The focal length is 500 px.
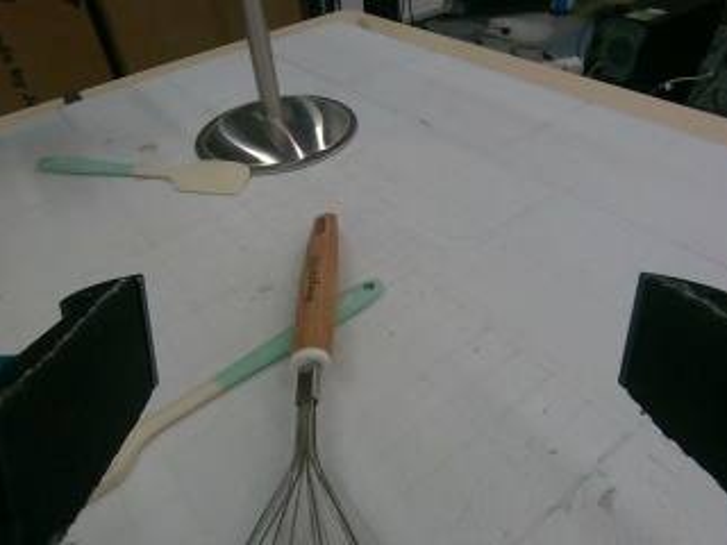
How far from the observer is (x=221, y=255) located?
1.057 ft

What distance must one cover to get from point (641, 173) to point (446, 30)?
244.5 centimetres

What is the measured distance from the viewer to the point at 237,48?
0.666 metres

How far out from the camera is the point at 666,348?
8.3 cm

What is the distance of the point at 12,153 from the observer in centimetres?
45.8

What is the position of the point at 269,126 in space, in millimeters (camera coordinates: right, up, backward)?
(-84, 130, -432)

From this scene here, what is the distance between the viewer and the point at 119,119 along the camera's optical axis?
0.498m

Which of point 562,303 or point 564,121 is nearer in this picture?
point 562,303

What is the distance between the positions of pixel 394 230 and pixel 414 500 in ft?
0.579

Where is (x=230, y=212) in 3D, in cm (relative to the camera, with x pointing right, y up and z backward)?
(-9.8, 4.4, -35.9)

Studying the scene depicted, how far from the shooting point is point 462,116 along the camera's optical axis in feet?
1.450

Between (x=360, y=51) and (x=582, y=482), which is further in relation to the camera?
(x=360, y=51)

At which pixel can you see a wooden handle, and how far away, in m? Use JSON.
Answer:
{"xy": [314, 291], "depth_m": 0.253}

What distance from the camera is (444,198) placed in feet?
1.152

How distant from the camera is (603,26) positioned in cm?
150.3

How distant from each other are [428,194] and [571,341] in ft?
0.492

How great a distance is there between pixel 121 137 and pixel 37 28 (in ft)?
4.497

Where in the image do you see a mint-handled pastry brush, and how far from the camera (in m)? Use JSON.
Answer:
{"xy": [251, 364], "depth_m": 0.250}

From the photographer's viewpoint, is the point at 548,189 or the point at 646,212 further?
the point at 548,189
